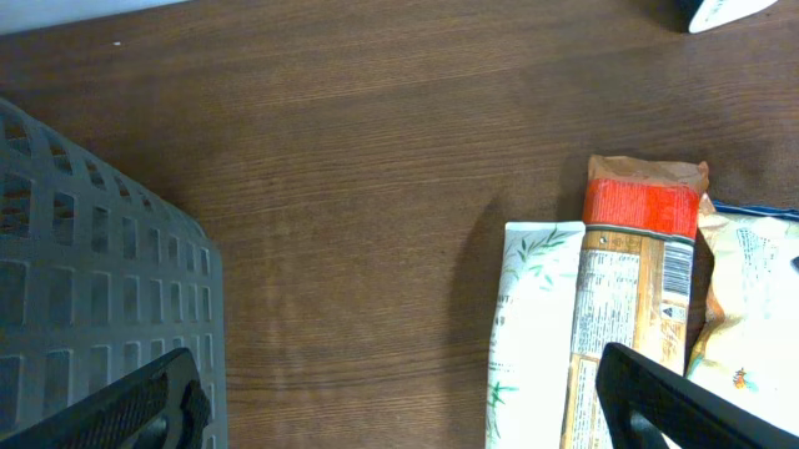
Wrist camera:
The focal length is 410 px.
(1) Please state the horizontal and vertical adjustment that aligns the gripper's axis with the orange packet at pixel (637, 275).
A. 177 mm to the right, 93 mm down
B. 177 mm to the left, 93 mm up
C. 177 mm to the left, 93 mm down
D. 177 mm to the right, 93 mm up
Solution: A. 177 mm to the right, 93 mm down
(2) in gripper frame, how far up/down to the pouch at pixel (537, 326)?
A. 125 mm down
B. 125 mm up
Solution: A. 125 mm down
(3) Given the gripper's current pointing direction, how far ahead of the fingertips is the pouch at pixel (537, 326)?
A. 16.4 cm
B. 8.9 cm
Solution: A. 16.4 cm
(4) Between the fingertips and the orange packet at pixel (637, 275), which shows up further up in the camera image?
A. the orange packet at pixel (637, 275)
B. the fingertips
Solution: A. the orange packet at pixel (637, 275)
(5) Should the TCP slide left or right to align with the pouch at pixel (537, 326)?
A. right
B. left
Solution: A. right
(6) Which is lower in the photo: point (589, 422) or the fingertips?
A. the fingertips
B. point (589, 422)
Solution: B. point (589, 422)
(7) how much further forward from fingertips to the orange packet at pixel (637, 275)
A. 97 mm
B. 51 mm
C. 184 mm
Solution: C. 184 mm
